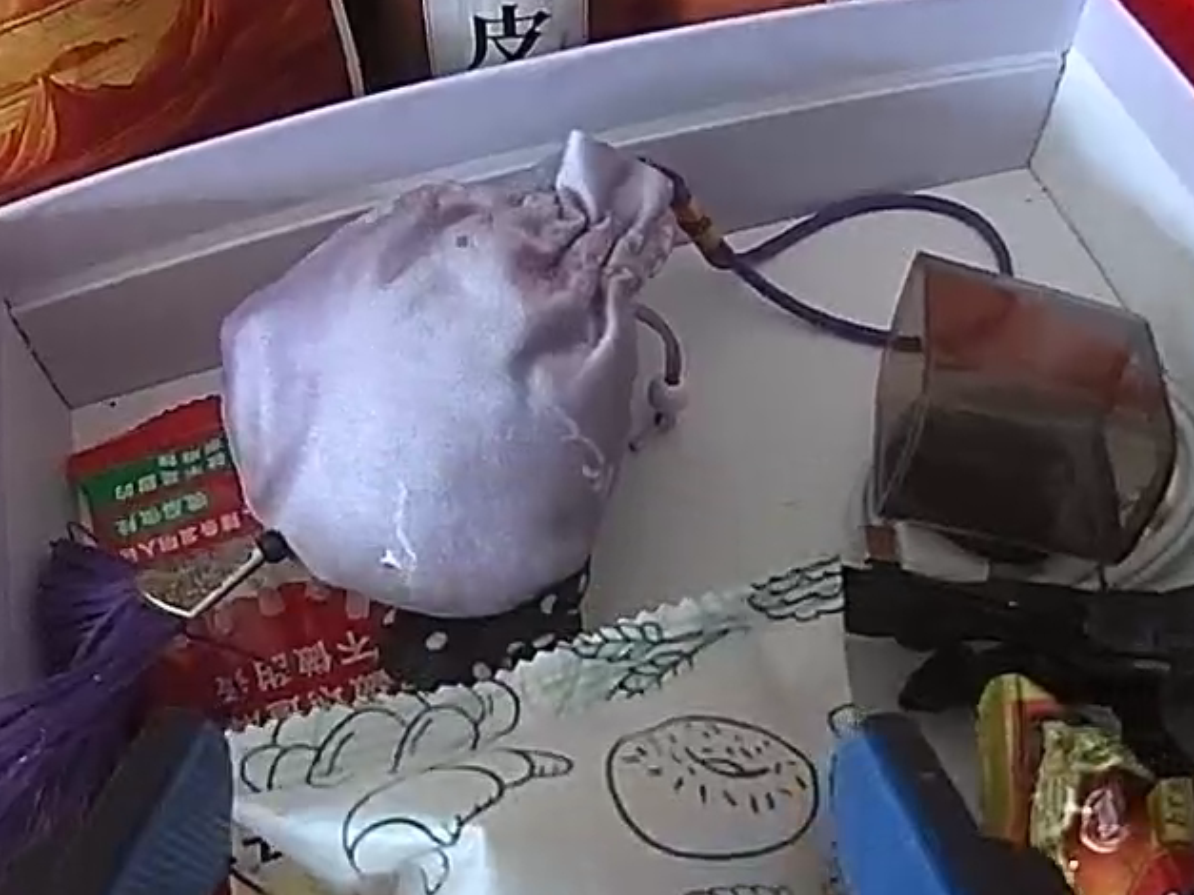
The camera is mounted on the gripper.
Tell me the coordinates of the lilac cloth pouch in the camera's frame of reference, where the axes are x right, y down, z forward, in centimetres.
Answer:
-1.3, -0.2, 15.5
